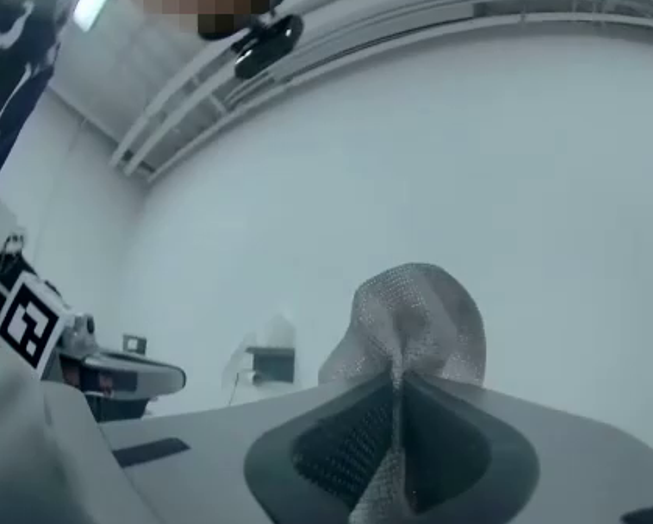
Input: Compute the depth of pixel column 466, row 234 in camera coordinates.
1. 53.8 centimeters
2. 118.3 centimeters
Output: 1
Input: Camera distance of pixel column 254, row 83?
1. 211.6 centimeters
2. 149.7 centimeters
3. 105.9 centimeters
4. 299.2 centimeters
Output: 2
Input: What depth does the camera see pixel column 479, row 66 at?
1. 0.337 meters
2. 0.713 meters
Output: 2
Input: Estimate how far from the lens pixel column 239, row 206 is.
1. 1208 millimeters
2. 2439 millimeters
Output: 1
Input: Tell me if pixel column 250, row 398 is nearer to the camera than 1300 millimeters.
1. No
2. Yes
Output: 2
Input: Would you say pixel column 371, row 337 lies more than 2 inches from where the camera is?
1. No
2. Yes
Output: 2
